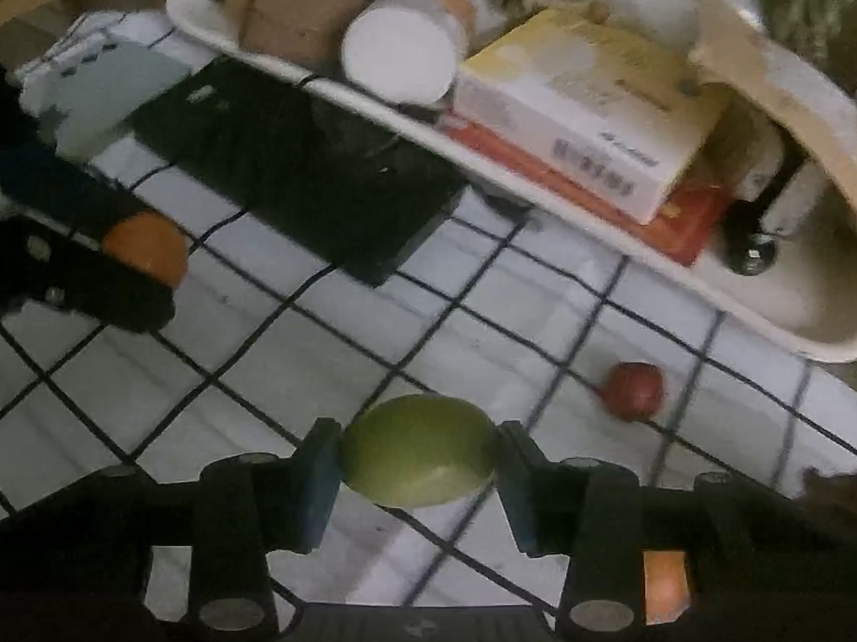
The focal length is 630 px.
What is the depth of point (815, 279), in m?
0.259
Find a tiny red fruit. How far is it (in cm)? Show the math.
Location: (635, 386)
Opposite edges: (632, 362), (632, 421)
Size in the image = 421 - 362 = 59 px
Actual size ≈ 2.0 cm
Depth = focal length * actual size / size in the image = 630 * 2.0 / 59 = 21.4 cm
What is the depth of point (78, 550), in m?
0.064
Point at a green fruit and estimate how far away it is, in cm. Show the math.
Location: (415, 451)
Opposite edges: (415, 395), (417, 506)
Size in the image = sqrt((417 - 415)^2 + (506 - 395)^2) = 111 px
Actual size ≈ 2.6 cm
Depth = focal length * actual size / size in the image = 630 * 2.6 / 111 = 14.8 cm
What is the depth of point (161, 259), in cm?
16.3
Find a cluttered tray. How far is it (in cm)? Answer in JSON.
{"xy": [822, 299], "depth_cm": 25.1}
